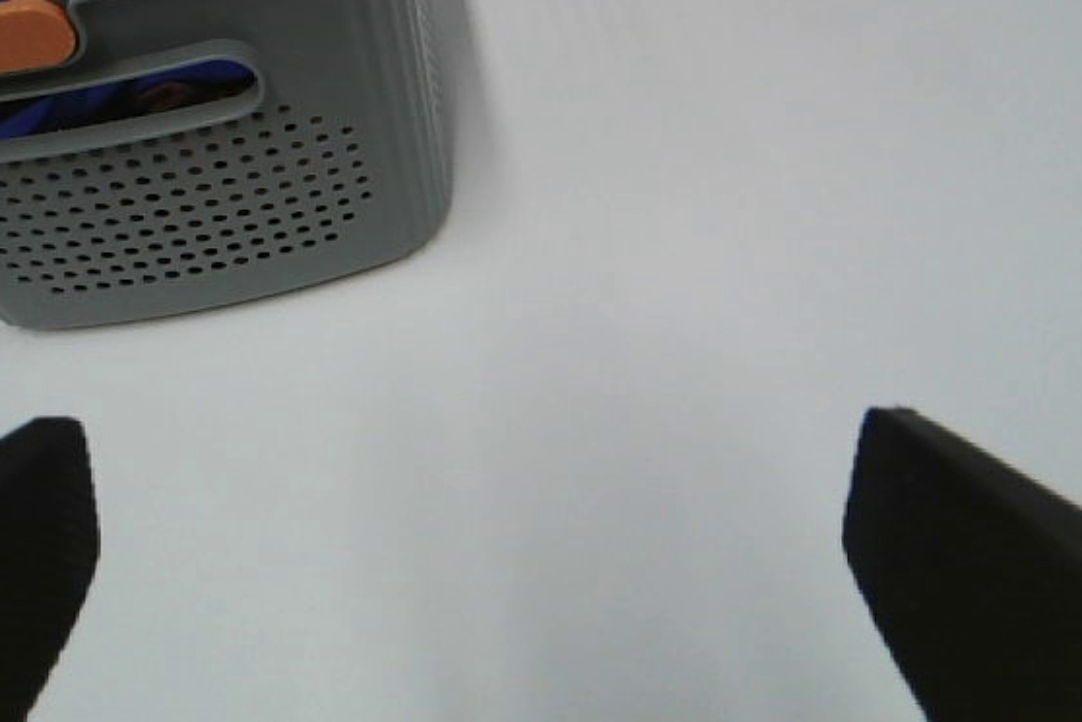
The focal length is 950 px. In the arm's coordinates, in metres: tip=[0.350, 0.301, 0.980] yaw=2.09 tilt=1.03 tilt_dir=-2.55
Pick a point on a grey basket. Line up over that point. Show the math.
Grey basket: pixel (187, 195)
Going straight down, the gripper lands: below the picture
Offset right in the picture ≈ -0.131 m
Offset up in the picture ≈ 0.200 m
Picture right, in the arm's axes = (cos(yaw), sin(yaw)) = (cos(2.09), sin(2.09)) = (-0.496, 0.868)
Picture up, in the arm's axes = (-sin(yaw), cos(yaw)) = (-0.868, -0.496)
Move = offset right × picture right + offset up × picture up = -0.131 × (-0.496, 0.868) + 0.200 × (-0.868, -0.496) = (-0.109, -0.213) m
Target = tip + move = (0.350, 0.301) + (-0.109, -0.213) = (0.241, 0.088) m
Distance to move = √((-0.109)² + (-0.213)²) = 0.239 m
Lined up before the move (within 0.02 m)? 0.239 ≥ 0.02, so no
